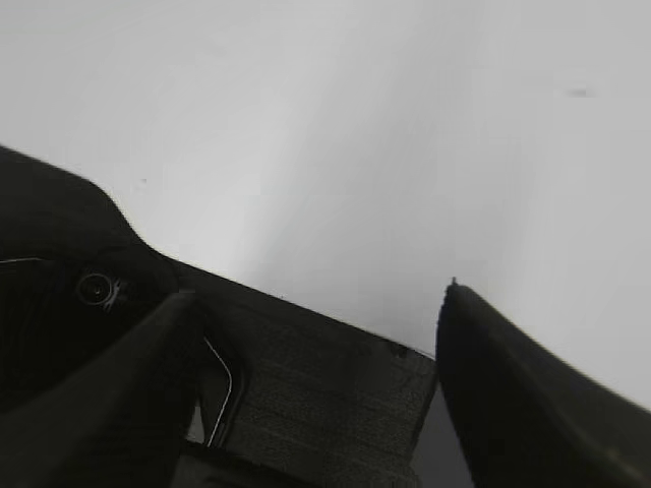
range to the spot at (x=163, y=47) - 29 centimeters.
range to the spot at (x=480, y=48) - 30 centimeters.
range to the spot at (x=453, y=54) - 30 centimeters.
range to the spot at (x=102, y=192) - 28 centimeters.
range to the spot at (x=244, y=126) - 29 centimeters.
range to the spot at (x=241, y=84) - 29 centimeters.
